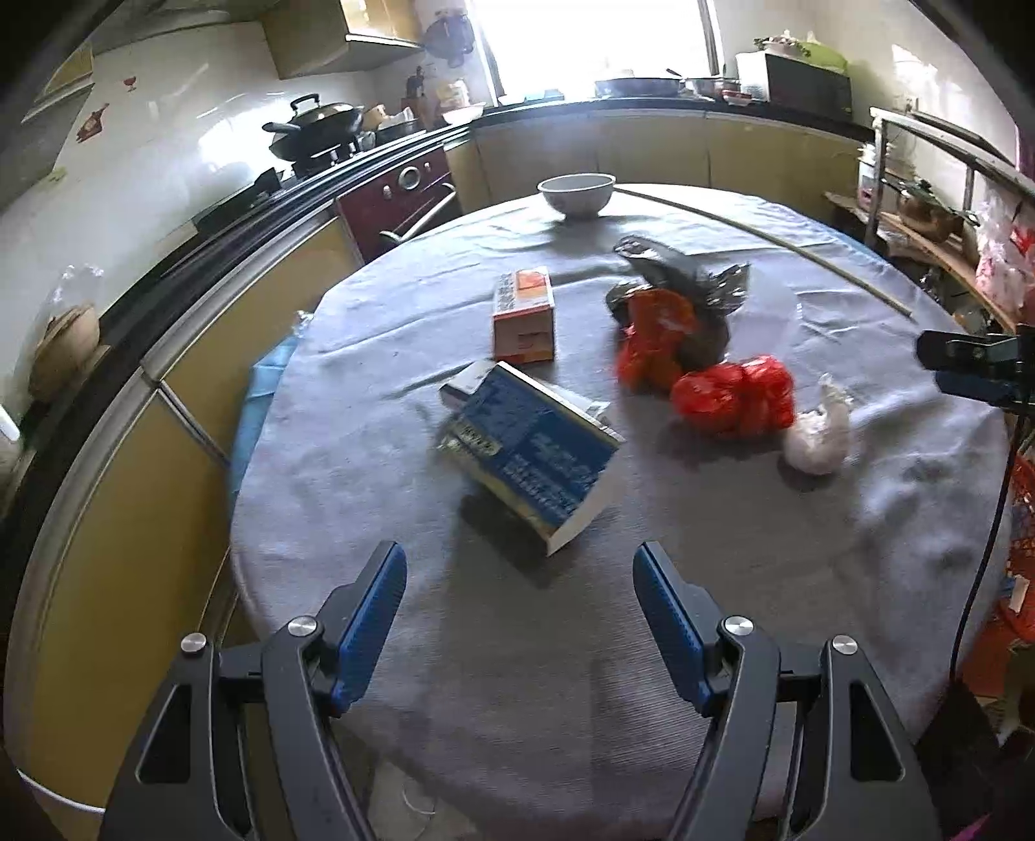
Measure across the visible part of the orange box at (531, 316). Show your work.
Physical span: about 4.8 cm
Opposite edges: (491, 317), (555, 316)
Span in pixels = sqrt((555 - 491)^2 + (317 - 316)^2) = 64 px
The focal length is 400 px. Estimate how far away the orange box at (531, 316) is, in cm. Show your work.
Distance from the camera = focal length * physical span / span in pixels = 400 * 4.8 / 64 = 30.0 cm
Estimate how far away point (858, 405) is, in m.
0.22
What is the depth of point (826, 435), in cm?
17.7
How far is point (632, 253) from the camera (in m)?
0.25
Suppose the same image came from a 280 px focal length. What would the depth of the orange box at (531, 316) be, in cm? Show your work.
Distance from the camera = focal length * physical span / span in pixels = 280 * 4.8 / 64 = 21.0 cm
